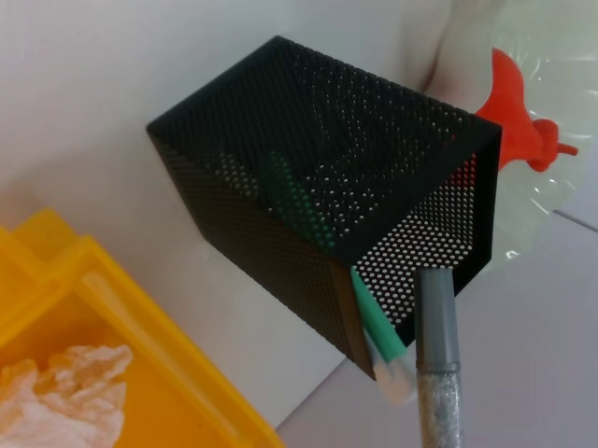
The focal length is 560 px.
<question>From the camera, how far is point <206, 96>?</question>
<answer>0.224 m</answer>
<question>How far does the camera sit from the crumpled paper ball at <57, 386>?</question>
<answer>0.212 m</answer>
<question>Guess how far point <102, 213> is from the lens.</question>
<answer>0.224 m</answer>
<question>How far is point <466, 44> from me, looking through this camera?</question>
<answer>0.300 m</answer>
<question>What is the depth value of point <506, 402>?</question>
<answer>0.390 m</answer>
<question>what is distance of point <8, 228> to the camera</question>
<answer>0.201 m</answer>
